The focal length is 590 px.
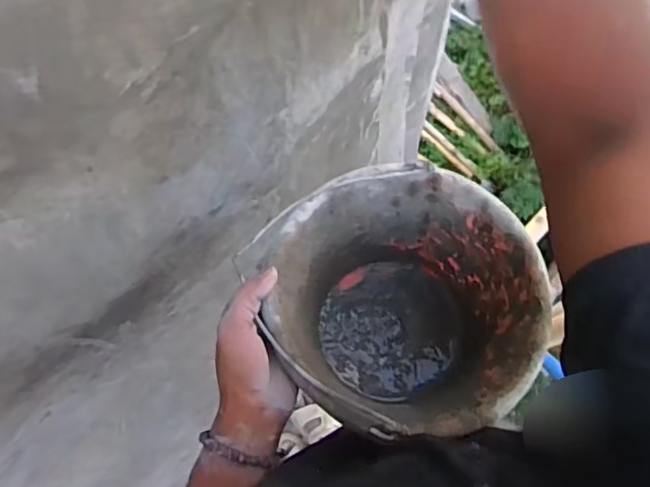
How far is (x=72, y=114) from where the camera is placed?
37.4cm

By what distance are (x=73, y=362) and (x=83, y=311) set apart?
0.08m

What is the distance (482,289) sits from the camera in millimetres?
590

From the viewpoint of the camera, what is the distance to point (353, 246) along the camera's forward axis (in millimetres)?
620

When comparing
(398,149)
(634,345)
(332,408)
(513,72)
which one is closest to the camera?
(634,345)

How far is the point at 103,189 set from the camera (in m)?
0.45

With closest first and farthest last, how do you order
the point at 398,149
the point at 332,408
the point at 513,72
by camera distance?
the point at 513,72
the point at 332,408
the point at 398,149

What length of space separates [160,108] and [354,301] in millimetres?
317

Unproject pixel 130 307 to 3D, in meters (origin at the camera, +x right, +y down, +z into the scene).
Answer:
(-0.195, 0.065, 0.603)

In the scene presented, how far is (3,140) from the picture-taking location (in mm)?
344

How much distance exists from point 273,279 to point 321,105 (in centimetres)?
22.6

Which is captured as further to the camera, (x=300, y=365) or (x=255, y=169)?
(x=255, y=169)

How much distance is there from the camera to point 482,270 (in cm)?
58.1

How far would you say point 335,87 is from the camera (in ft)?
2.03

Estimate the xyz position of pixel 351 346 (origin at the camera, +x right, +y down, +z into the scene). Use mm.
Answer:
(30, 112, 638)

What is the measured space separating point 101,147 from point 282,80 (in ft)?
0.59

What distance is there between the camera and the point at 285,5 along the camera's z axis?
45.7cm

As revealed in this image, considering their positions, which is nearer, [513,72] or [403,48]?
[513,72]

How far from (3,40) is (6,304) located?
0.699 ft

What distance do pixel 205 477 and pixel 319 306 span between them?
0.730 ft

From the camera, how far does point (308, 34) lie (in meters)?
0.51

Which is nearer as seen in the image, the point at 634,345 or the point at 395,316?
the point at 634,345

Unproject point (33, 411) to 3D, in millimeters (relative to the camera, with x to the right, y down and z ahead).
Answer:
(-288, 167, 599)
